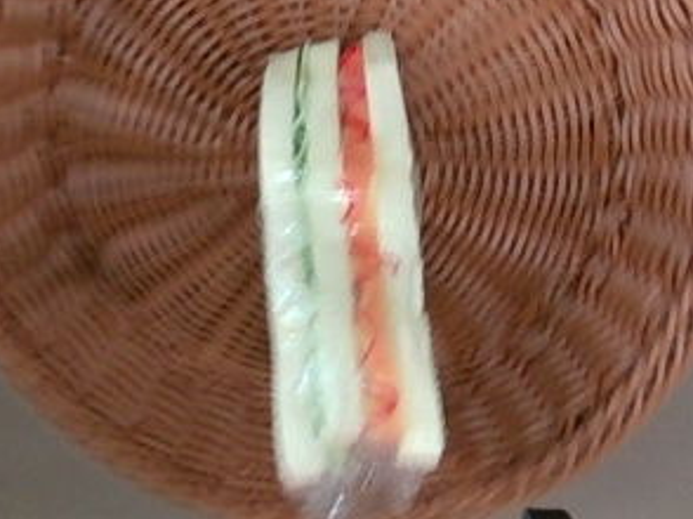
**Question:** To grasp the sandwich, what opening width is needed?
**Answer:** 0.050 meters.

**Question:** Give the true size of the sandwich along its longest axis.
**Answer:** 0.156 meters.

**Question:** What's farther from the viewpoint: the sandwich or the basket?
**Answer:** The basket.

